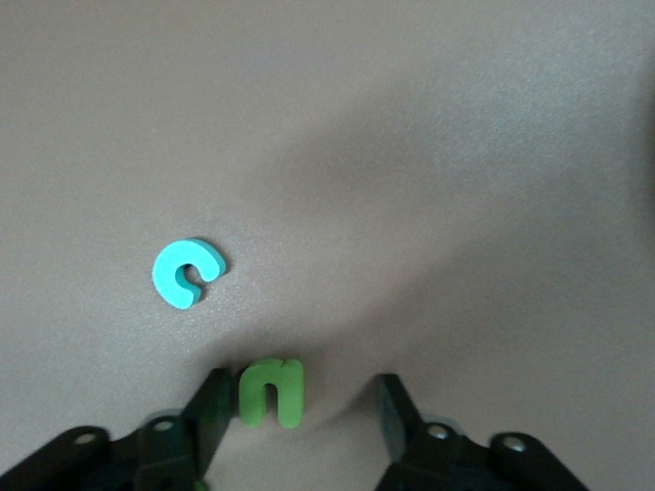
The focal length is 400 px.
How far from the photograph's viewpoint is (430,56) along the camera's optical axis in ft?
0.47

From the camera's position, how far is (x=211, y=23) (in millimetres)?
145

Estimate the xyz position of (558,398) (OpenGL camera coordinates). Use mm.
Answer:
(86, -56, -149)

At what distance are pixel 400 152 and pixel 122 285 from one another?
4.60 inches

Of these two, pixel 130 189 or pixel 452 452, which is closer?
pixel 452 452

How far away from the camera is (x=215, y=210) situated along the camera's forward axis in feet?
0.49

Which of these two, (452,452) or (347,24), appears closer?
(452,452)

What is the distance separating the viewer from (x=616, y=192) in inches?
5.66

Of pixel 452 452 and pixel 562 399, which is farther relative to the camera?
pixel 562 399

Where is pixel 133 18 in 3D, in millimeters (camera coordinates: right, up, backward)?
(-73, 86, -146)

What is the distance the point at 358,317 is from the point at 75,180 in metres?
0.12

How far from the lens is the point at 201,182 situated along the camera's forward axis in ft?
0.49

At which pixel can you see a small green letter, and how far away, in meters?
(291, 394), 0.143 meters

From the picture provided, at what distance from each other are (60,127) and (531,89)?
6.91 inches

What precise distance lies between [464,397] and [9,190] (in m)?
0.19

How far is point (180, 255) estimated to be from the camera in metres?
0.14

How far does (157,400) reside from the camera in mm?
154

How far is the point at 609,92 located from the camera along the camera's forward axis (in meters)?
0.14
